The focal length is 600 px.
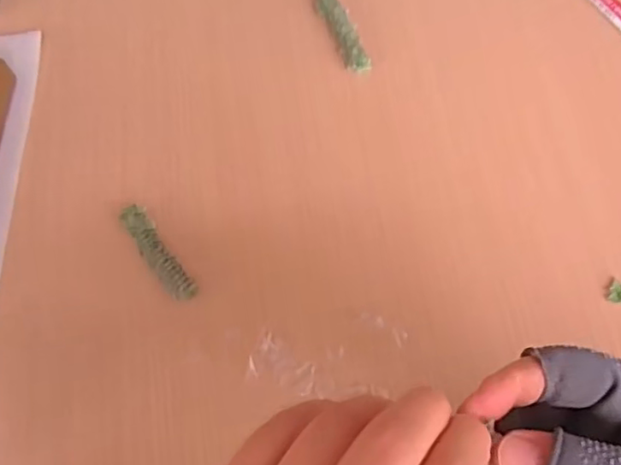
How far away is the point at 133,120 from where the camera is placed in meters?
0.471

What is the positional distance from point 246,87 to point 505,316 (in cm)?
26.2

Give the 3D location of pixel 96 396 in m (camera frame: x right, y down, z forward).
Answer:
(-0.134, 0.104, 0.386)

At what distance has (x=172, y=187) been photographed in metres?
0.446

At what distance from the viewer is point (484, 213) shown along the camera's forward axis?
42.0 centimetres

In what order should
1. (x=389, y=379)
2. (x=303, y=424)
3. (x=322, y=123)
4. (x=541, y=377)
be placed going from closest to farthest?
(x=303, y=424)
(x=541, y=377)
(x=389, y=379)
(x=322, y=123)

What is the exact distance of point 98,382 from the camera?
0.390 meters

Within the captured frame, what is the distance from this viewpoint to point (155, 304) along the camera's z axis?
403 millimetres

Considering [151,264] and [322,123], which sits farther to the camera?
[322,123]

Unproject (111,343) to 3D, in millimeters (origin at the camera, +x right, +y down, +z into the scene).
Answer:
(-128, 72, 398)

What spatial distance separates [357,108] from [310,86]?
42mm

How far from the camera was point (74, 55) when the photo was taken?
0.492 m

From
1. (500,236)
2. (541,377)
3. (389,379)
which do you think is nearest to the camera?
(541,377)

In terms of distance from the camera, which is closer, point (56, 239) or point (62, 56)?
point (56, 239)

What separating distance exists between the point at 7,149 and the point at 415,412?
387 mm

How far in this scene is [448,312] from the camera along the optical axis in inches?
15.38

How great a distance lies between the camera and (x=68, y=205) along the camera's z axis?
0.440 m

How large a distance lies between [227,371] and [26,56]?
0.983ft

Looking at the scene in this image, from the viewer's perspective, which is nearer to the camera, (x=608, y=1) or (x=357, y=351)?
(x=357, y=351)

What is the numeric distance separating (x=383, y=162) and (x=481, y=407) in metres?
0.253

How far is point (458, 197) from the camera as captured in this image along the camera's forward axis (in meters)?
0.427

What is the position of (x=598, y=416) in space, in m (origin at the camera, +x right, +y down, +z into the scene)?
(0.113, 0.072, 0.227)

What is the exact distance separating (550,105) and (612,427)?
29.4 cm
